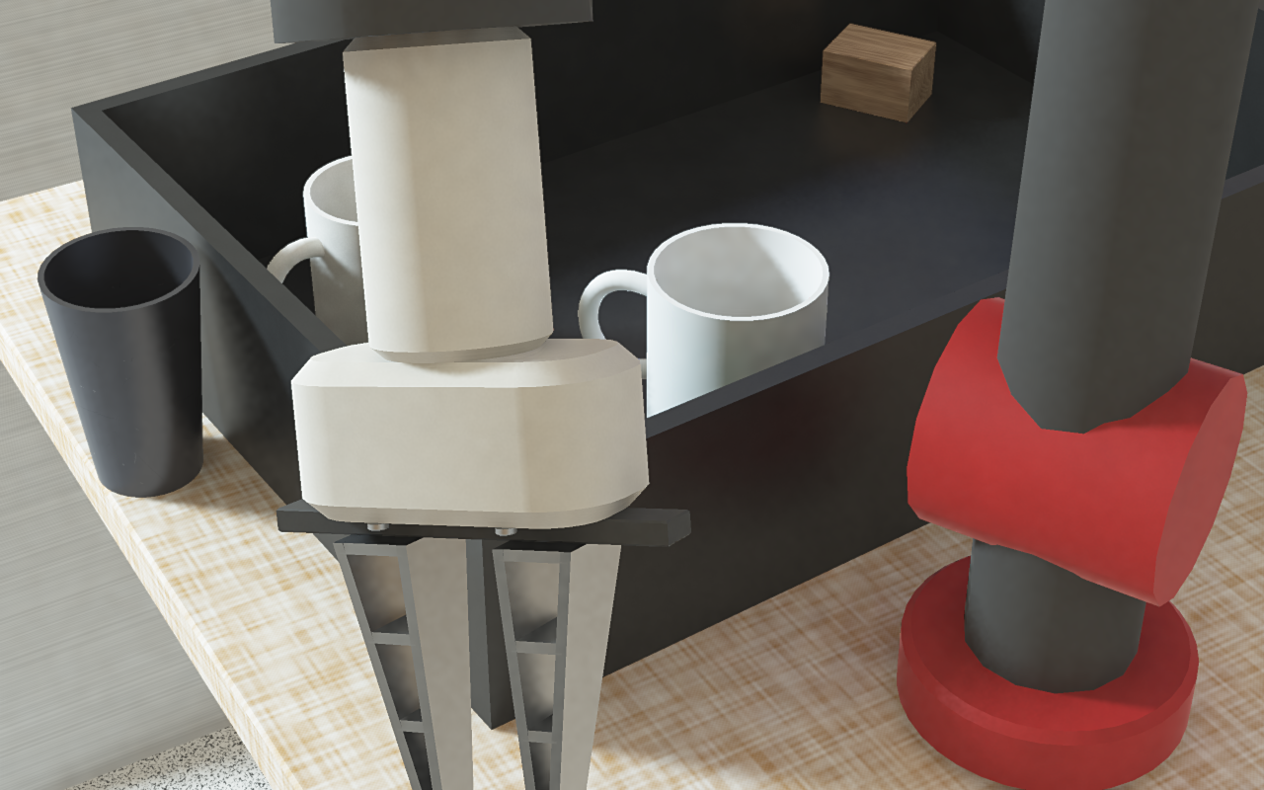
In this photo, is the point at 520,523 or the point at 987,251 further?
the point at 987,251

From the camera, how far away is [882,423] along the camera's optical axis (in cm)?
98.5

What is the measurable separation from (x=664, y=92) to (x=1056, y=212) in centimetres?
58.7

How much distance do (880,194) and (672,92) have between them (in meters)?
0.151

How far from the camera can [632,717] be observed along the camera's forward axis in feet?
3.076

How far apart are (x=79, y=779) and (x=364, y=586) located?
1556 millimetres

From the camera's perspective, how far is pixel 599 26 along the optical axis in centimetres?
129.1

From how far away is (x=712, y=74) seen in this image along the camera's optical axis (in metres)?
1.363

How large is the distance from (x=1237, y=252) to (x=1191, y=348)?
10.97 inches

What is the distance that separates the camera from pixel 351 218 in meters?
1.130

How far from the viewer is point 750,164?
1.317 m

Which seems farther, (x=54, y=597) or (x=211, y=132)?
(x=54, y=597)

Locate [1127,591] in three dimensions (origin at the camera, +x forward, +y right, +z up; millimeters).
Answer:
(849, 191, -76)

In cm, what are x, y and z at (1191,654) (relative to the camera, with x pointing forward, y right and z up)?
(91.9, 23.3, -10.8)

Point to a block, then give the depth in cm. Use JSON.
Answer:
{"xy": [878, 72], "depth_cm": 134.9}

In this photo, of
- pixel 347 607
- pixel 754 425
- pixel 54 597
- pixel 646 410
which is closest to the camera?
pixel 754 425

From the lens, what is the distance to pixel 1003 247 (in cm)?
124.1

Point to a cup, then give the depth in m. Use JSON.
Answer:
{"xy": [131, 353], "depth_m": 1.002}

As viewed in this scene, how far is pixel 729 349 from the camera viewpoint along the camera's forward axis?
40.65 inches
